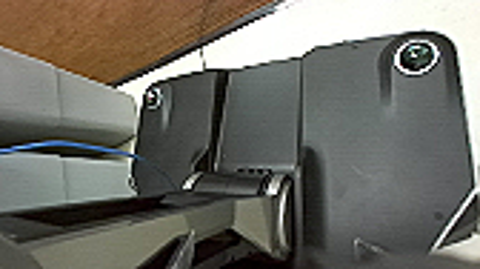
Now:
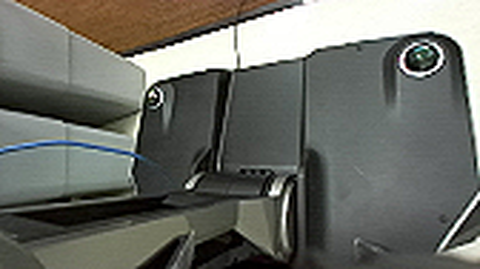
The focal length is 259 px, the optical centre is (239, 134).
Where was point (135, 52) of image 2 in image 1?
[123, 81]
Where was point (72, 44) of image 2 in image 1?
[61, 81]
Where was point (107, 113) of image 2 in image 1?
[101, 143]
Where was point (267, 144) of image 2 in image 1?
[261, 143]
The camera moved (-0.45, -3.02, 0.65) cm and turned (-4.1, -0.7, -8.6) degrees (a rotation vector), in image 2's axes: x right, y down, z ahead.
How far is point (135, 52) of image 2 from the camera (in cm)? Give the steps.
Same point in image 1: (123, 81)
Lens distortion: small
With the camera's turn undone = (123, 81) rotated by (4.1, 0.7, 8.6) degrees = (135, 45)
Shift in y = 45 - 52 = -7 px, too small to triangulate
Depth by eye ≈ 102.3 cm
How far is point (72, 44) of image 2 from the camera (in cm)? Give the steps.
Same point in image 1: (61, 81)
Lens distortion: small
With the camera's turn undone = (61, 81) rotated by (4.1, 0.7, 8.6) degrees = (73, 36)
Shift in y = 36 - 44 = -8 px, too small to triangulate
Depth by eye ≈ 73.4 cm
